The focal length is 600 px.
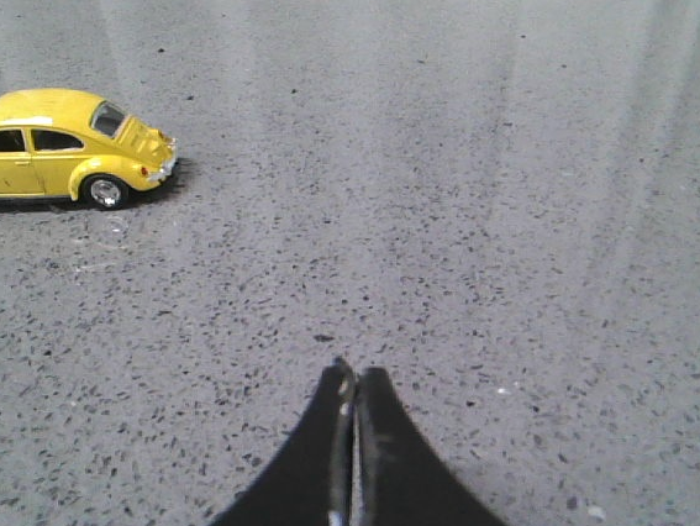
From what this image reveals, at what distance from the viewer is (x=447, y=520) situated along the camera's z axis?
0.068 meters

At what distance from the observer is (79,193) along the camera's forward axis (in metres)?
0.252

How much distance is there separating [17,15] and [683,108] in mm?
501

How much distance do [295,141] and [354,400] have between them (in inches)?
8.82

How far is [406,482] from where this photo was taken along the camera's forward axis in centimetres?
7.6

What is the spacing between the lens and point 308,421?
3.59 inches

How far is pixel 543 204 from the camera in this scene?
25.2 cm

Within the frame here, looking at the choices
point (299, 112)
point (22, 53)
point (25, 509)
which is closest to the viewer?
point (25, 509)

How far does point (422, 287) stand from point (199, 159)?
13.8 cm

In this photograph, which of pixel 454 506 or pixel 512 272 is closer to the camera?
pixel 454 506

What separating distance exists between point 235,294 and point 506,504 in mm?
111

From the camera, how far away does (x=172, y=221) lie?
0.248 metres

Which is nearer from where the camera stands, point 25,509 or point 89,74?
point 25,509

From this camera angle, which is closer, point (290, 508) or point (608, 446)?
point (290, 508)

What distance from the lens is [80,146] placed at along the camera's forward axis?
0.797 feet

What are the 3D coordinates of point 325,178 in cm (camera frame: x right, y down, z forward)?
(-1.1, -3.9, 27.4)

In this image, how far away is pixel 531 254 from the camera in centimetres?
22.5

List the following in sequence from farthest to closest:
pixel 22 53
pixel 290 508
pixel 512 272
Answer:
pixel 22 53
pixel 512 272
pixel 290 508

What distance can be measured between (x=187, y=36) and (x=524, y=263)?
1.097ft

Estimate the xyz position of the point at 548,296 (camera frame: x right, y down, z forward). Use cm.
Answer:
(6.8, 1.2, 20.6)

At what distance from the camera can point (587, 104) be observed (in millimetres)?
332

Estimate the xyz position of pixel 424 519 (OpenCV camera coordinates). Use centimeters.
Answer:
(0.8, 2.8, 6.8)

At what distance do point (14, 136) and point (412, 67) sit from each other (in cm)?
23.8
